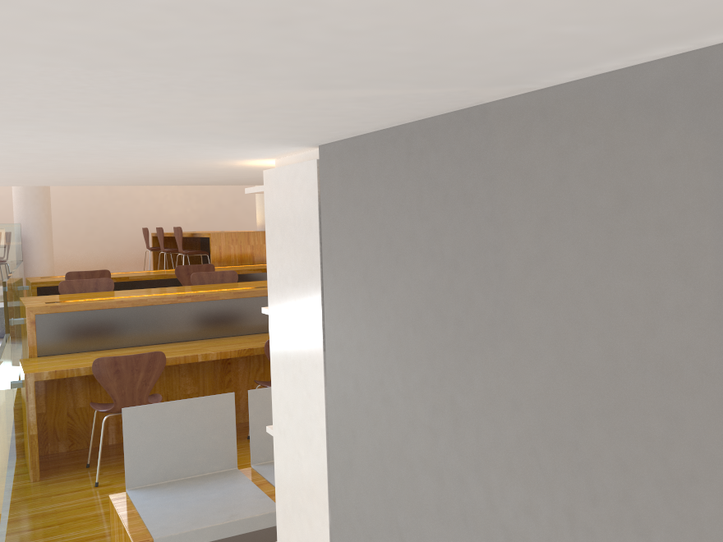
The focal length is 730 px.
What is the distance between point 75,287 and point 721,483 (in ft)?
17.4

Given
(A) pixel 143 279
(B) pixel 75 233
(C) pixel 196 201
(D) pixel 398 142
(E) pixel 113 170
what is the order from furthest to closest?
(C) pixel 196 201
(B) pixel 75 233
(A) pixel 143 279
(E) pixel 113 170
(D) pixel 398 142

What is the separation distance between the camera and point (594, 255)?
895 mm

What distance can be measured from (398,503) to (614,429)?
60 centimetres

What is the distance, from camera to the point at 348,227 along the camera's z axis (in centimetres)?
149

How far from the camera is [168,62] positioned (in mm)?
744

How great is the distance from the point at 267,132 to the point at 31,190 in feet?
28.0

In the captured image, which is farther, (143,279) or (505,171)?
(143,279)

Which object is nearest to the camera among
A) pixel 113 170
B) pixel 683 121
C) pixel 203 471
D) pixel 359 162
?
pixel 683 121

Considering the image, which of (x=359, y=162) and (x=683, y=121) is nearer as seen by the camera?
(x=683, y=121)

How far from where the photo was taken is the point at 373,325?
142cm

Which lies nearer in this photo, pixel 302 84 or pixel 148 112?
pixel 302 84

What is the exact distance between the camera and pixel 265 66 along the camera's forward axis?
0.78 metres

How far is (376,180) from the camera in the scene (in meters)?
1.37

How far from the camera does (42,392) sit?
4.51 m

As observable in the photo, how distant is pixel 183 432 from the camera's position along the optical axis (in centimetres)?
302

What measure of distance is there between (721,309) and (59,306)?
175 inches

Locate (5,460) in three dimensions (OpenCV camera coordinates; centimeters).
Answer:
(-171, 91, 353)

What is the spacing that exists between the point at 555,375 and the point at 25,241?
9.11m

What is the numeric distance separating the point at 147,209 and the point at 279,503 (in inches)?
398

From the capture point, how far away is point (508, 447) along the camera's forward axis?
1.07m

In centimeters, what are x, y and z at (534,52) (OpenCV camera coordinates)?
(18, -23, 74)

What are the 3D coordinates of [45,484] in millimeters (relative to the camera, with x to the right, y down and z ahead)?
(-1720, 1161, 4019)
